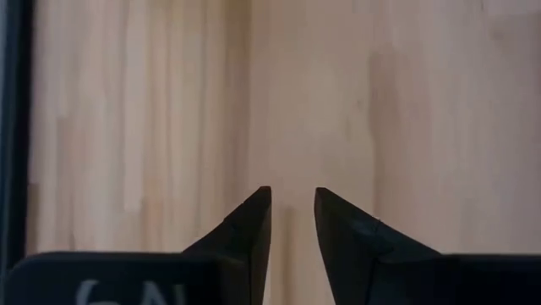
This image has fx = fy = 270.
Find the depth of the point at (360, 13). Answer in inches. about 9.7 inches
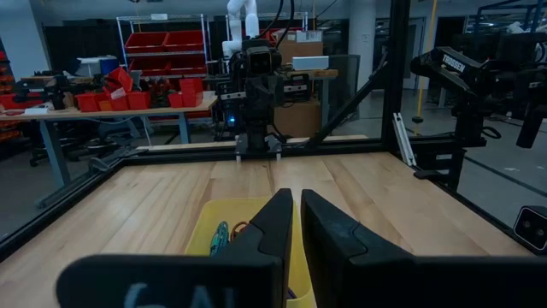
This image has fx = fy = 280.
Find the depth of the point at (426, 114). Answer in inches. about 162.7 inches
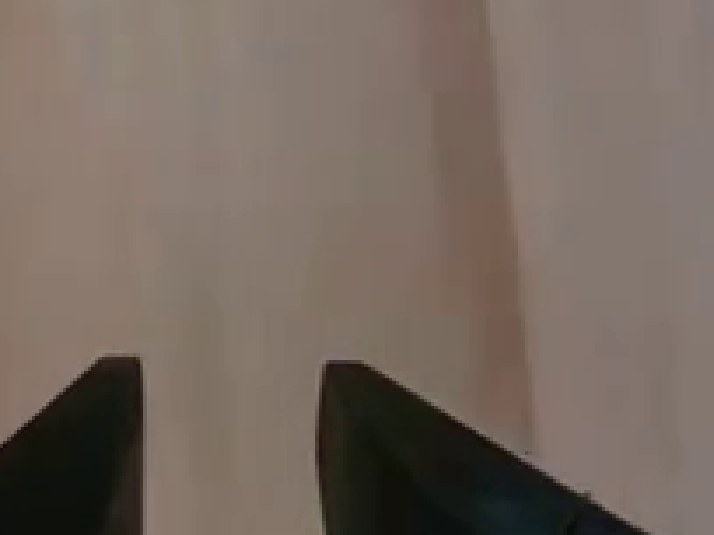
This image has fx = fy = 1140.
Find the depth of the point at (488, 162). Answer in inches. about 9.8 inches
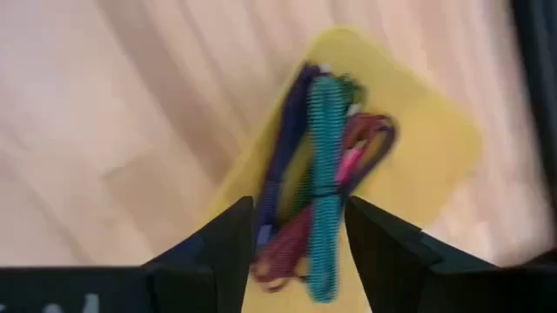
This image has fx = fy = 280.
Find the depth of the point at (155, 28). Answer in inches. about 7.5 inches
